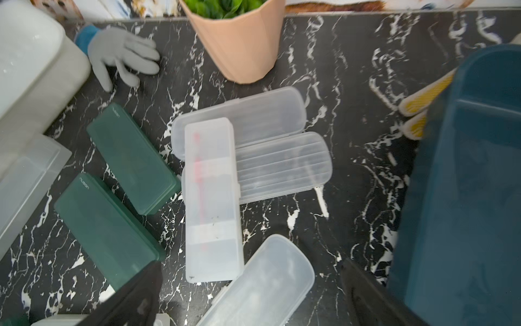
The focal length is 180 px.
The teal storage box seen at x=149, y=182 is the target; the vertical direction the plant pot seen at x=239, y=41 needs to travel in the image is down.
Since the plant pot seen at x=239, y=41 won't move, the teal storage box seen at x=149, y=182 must go to the right in the image to meet it.
